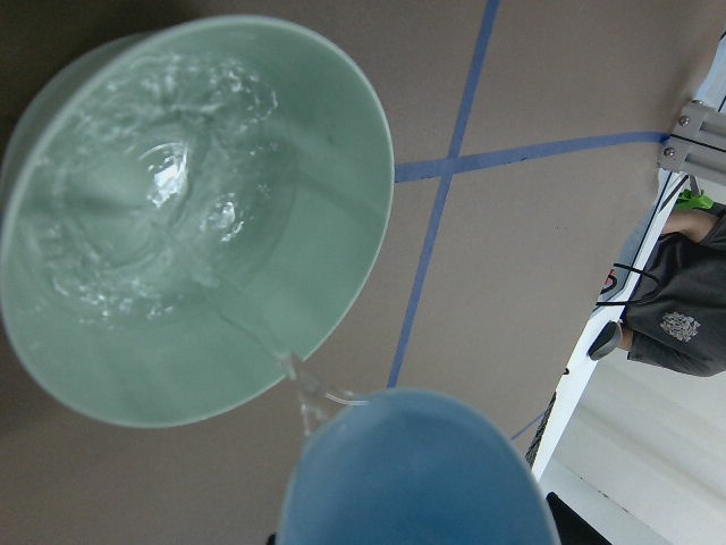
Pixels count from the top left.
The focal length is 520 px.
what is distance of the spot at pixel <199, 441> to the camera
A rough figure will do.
Roughly 24 cm.
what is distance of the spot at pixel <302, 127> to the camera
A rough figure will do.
Roughly 18 cm.
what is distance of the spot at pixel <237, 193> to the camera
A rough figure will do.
Roughly 19 cm.
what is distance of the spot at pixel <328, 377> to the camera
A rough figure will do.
Roughly 30 cm.
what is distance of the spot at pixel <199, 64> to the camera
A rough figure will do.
Roughly 15 cm.
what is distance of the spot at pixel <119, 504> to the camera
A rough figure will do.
Roughly 22 cm.
